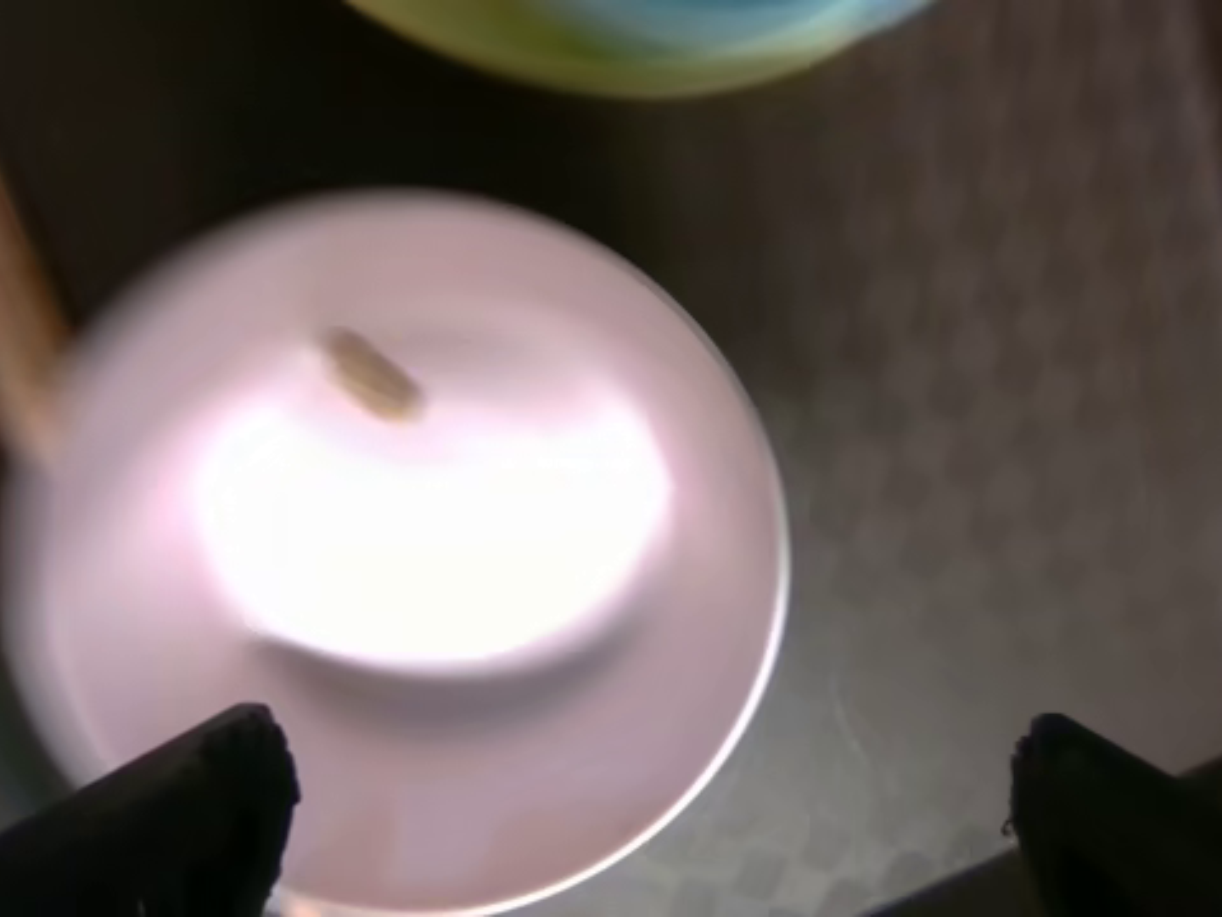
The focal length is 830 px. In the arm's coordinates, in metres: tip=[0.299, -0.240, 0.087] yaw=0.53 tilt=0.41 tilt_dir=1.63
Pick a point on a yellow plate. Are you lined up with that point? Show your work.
Yellow plate: pixel (553, 52)
Going straight down, the gripper lands at: (569, 571)
Error right in the picture ~ -0.004 m
Error up in the picture ~ 0.109 m
Picture right, in the arm's axes = (cos(yaw), sin(yaw)) = (cos(0.53), sin(0.53)) = (0.863, 0.506)
Picture up, in the arm's axes = (-sin(yaw), cos(yaw)) = (-0.506, 0.863)
Move = error right * picture right + error up * picture up = -0.004 * (0.863, 0.506) + 0.109 * (-0.506, 0.863) = (-0.059, 0.092) m
Target = tip + move = (0.299, -0.240) + (-0.059, 0.092) = (0.240, -0.148) m
Length of the move = sqrt((-0.059)**2 + 0.092**2) = 0.109 m
Lined up (within 0.02 m)? 0.109 >= 0.02, so no
